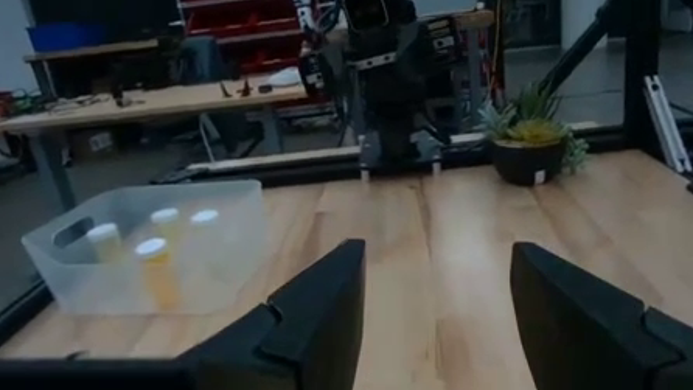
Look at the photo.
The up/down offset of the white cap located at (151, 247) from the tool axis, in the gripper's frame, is 15.4 centimeters down.
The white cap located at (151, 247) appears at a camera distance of 45.0 centimeters.
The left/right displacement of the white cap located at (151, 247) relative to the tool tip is 23.6 centimeters left.
